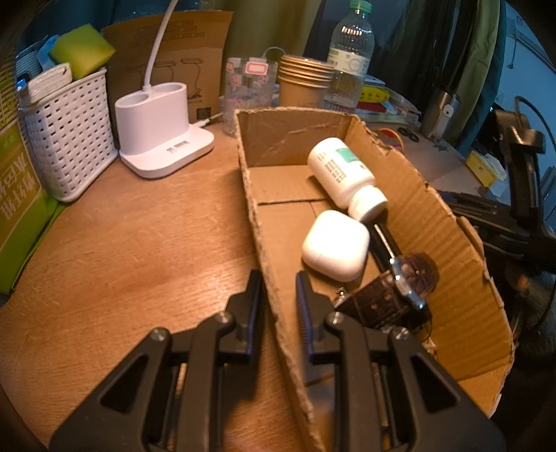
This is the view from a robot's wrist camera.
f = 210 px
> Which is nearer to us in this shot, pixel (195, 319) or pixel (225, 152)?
pixel (195, 319)
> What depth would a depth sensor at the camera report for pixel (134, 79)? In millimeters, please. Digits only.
173
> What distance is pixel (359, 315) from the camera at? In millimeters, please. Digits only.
96
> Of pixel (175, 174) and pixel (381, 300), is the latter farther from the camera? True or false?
false
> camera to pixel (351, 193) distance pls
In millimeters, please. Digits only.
162
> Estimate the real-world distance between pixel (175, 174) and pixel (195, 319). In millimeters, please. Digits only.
145
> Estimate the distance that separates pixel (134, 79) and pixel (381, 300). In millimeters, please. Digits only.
324
